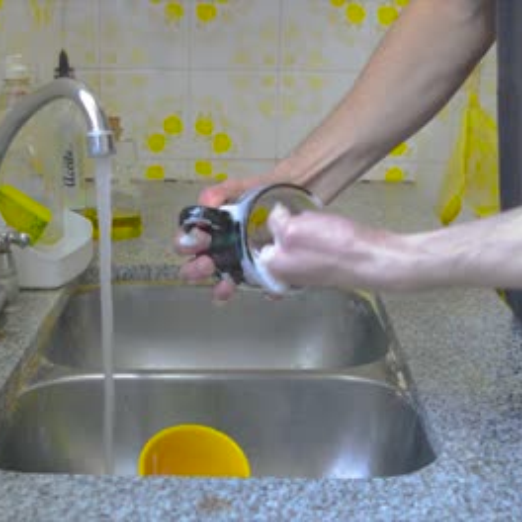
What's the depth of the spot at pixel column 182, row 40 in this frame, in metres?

The spot at pixel column 182, row 40 sits about 2.23 m away.

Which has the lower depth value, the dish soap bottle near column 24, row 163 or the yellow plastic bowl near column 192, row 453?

It looks like the yellow plastic bowl is nearer.

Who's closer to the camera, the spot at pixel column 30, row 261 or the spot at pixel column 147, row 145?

The nearer one is the spot at pixel column 30, row 261.

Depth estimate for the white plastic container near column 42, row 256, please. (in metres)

Roughly 1.68 m from the viewpoint.

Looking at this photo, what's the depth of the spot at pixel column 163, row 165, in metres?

The spot at pixel column 163, row 165 sits about 2.29 m away.

